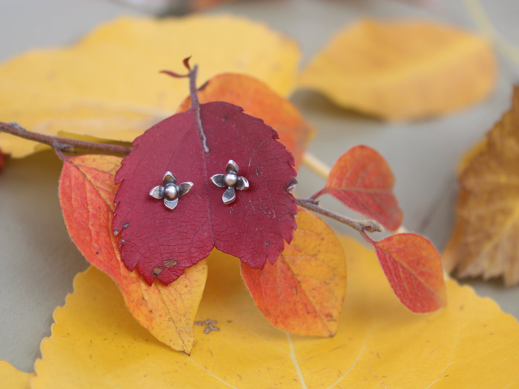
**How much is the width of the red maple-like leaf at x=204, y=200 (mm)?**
40

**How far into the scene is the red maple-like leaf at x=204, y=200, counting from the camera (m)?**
0.134

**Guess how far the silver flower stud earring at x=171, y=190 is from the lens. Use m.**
0.131

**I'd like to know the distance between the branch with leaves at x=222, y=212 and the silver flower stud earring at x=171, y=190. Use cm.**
1.2

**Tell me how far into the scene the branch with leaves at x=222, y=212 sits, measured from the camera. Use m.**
0.132

